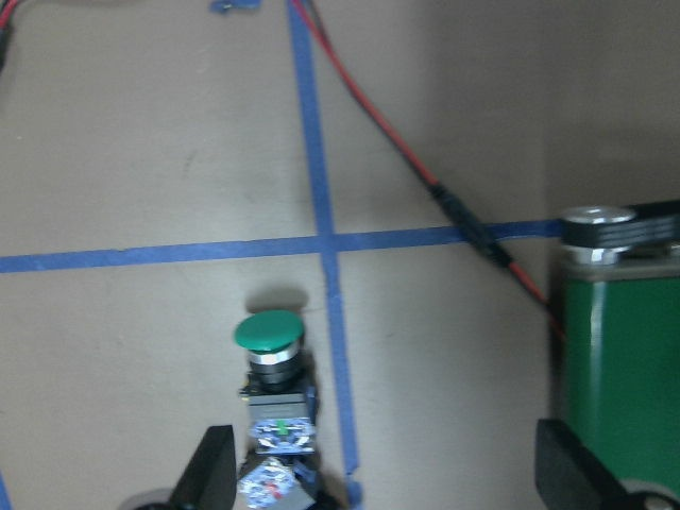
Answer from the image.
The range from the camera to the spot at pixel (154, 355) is 30 cm.
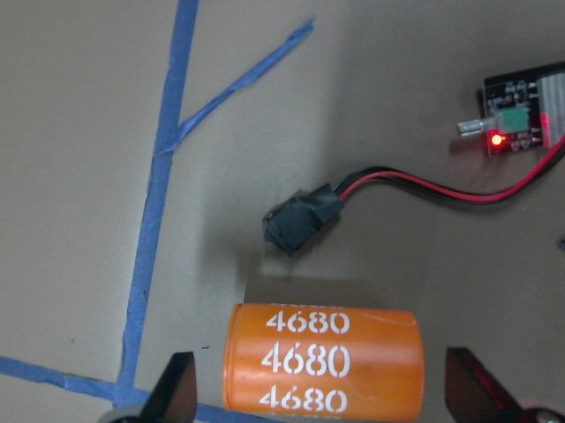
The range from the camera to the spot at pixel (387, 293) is 20 cm.
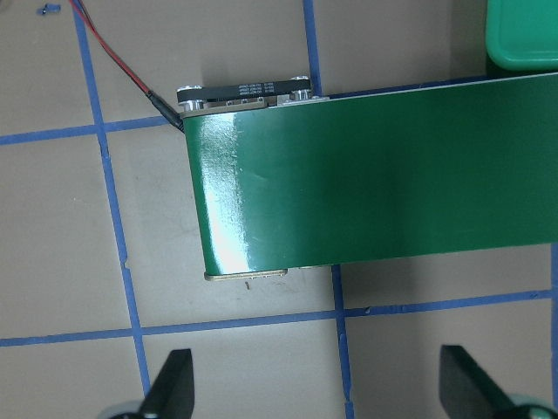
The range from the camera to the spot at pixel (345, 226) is 37 cm.
